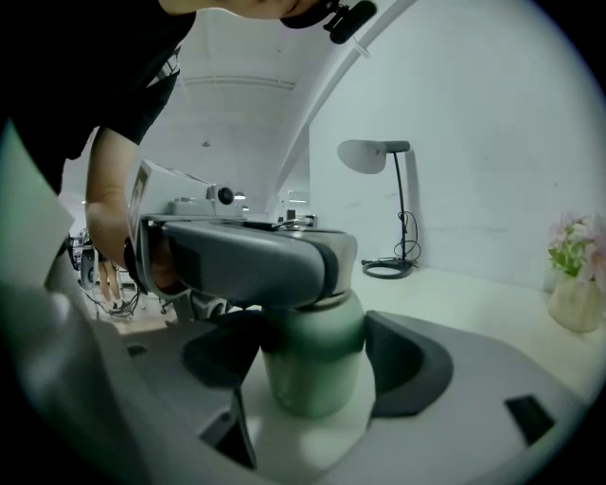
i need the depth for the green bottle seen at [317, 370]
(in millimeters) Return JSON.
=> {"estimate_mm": 62}
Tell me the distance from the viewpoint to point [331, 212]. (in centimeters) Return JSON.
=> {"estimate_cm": 105.6}
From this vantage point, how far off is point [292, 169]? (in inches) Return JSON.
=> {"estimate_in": 107.0}
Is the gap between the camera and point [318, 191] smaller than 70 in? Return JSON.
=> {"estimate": true}
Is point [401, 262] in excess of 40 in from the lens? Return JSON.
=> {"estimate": false}
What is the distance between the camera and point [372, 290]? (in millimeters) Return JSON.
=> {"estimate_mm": 302}
